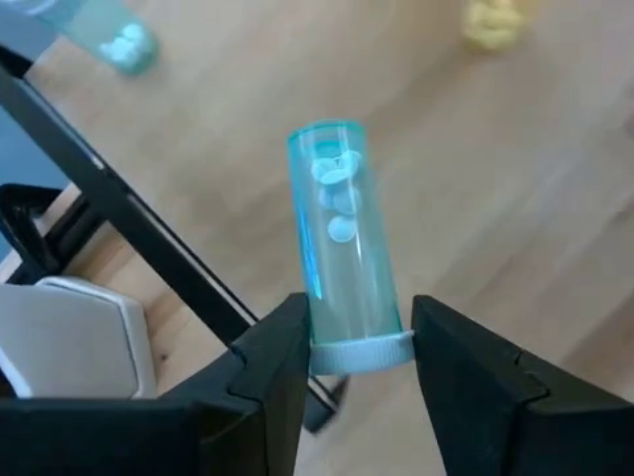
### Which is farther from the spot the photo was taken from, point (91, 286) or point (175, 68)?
Point (91, 286)

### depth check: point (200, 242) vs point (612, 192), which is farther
Point (612, 192)

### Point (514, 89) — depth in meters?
0.298 m

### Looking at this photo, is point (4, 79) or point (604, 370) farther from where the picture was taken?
Point (604, 370)

